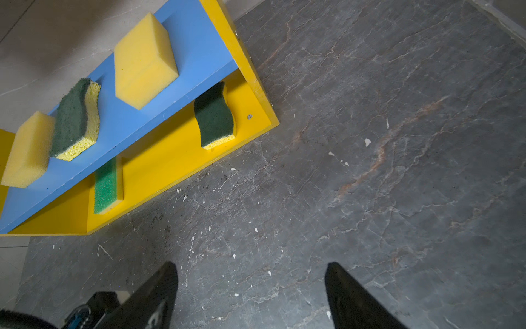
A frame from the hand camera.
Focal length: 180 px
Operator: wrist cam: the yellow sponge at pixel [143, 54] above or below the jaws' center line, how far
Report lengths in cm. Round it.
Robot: 10 up
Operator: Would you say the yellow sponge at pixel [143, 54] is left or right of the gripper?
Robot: left
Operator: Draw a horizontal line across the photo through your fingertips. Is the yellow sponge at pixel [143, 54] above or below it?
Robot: above
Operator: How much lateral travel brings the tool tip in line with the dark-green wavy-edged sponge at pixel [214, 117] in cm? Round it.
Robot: 6 left
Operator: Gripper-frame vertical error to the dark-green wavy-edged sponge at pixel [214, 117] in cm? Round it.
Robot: 1 up
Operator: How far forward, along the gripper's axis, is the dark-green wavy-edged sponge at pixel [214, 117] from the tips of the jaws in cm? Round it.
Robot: 27
